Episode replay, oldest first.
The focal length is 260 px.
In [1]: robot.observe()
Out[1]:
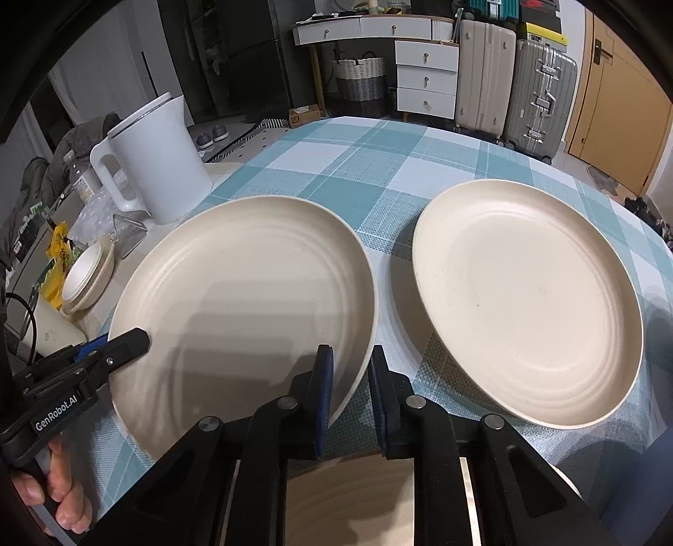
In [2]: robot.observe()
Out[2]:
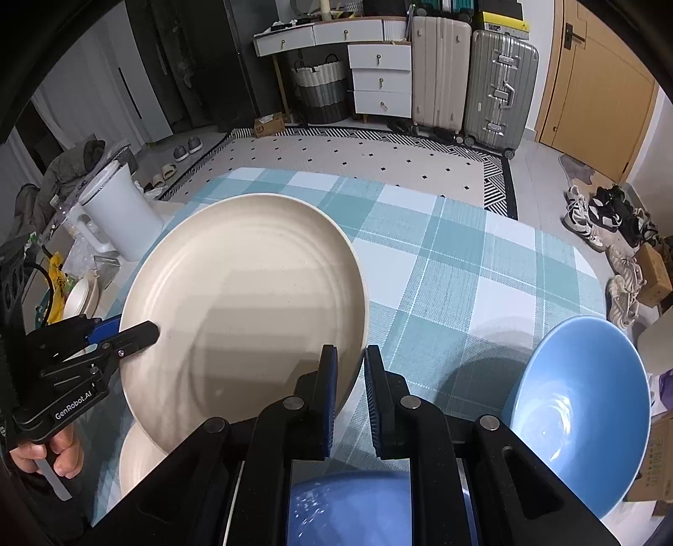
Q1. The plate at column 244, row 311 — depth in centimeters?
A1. 17.6

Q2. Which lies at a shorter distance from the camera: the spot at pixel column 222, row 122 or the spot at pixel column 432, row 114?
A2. spot at pixel column 432, row 114

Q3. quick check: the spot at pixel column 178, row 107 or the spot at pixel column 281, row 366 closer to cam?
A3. spot at pixel column 281, row 366

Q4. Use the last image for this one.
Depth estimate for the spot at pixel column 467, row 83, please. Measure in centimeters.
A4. 102.5

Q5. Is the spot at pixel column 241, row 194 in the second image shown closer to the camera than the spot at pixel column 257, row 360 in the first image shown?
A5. Nope.

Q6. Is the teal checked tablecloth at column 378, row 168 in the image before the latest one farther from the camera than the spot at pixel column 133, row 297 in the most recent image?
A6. Yep.

